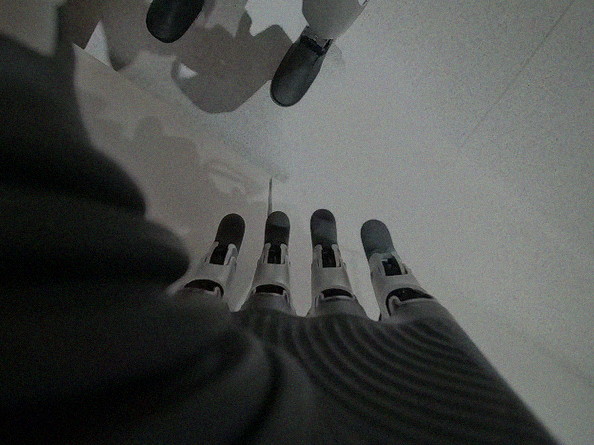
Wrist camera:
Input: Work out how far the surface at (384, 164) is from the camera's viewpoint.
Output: ~0.613 m
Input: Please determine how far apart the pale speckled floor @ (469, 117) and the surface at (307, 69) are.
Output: ~0.340 m
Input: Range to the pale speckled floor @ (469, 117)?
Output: ~0.619 m
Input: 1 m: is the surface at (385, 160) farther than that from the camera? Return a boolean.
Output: false
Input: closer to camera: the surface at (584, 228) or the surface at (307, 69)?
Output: the surface at (307, 69)
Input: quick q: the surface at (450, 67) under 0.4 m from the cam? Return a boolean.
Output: false
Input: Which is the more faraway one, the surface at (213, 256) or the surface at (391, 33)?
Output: the surface at (391, 33)
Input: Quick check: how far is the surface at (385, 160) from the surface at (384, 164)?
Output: ~0.009 m
